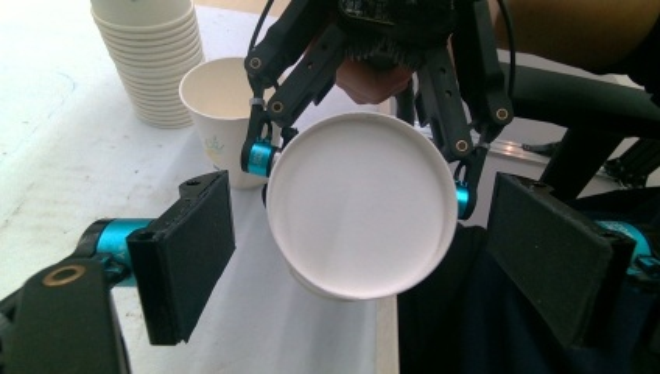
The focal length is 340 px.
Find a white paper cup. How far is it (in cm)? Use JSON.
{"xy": [214, 89], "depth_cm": 25.1}
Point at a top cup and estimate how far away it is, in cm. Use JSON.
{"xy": [140, 19], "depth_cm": 23.4}
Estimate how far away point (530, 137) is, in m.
1.331
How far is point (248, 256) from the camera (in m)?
0.238
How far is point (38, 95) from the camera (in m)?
0.318
